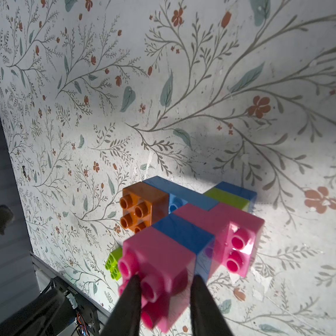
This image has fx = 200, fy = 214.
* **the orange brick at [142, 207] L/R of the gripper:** Left.
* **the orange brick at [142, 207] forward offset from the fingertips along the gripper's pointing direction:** 5 cm.
